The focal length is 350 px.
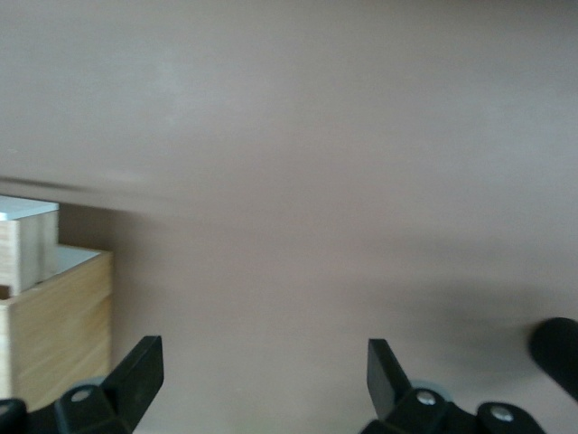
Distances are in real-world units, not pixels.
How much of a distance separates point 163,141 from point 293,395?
1.576 feet

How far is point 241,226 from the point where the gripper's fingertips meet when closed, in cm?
39.9

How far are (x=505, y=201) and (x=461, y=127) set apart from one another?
13.0cm

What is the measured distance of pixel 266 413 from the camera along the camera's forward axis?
0.624 m

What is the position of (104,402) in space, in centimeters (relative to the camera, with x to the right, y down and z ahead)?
(-5.8, 5.7, 10.8)

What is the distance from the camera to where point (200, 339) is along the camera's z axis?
60.0 cm

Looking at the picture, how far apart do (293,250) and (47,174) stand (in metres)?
0.411

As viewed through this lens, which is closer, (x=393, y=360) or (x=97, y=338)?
(x=393, y=360)

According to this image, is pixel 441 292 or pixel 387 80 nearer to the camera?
pixel 387 80

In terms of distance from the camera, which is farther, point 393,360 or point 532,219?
point 532,219

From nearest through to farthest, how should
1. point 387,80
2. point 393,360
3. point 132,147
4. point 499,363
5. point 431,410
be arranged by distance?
point 431,410, point 393,360, point 387,80, point 132,147, point 499,363

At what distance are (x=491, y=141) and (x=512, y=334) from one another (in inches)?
12.47

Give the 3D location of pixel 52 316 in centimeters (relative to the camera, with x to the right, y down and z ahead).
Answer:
(-30.6, 12.5, 44.3)

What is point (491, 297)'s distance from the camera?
0.555 m

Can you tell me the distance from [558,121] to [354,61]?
0.999 ft

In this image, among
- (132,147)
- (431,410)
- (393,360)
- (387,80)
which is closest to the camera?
(431,410)

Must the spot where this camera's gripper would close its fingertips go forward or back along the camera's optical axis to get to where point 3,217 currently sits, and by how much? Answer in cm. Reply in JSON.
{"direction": "forward", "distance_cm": 20.8}

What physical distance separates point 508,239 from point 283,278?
0.356 metres

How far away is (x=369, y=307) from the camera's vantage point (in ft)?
1.872

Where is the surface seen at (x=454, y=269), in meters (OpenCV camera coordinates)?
(0.258, 0.081, 0.549)

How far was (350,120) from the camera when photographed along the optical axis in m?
0.511

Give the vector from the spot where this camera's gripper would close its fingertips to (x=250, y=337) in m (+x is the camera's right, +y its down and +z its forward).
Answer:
(-0.058, 0.143, 0.430)

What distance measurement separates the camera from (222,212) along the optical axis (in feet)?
1.806

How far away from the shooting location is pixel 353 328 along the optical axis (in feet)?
1.902

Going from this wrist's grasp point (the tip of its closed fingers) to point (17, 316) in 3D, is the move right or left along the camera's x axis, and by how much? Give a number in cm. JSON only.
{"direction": "left", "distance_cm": 29.2}

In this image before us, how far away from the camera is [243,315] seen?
586mm

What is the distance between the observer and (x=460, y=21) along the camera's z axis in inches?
18.73
